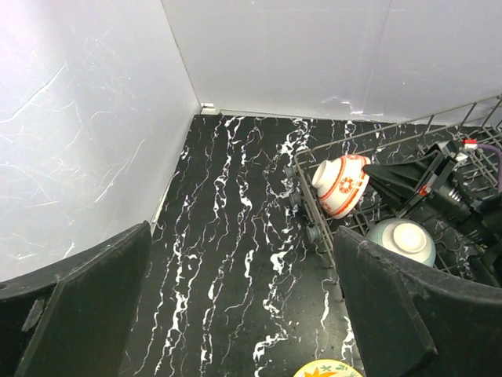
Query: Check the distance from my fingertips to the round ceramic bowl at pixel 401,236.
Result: roughly 16.2 inches
